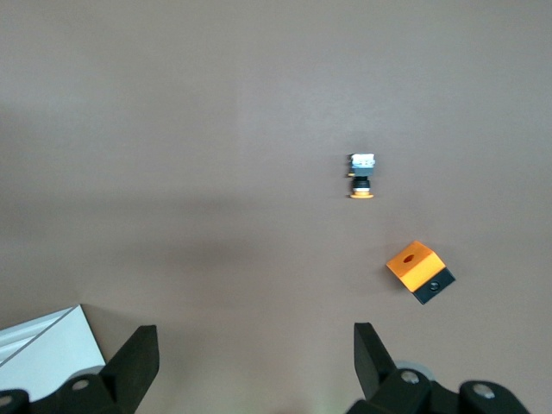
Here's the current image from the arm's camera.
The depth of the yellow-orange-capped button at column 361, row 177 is 22.7 in.
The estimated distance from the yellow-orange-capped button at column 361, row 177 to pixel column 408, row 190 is 3.8 in.
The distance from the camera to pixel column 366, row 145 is 23.1 in.
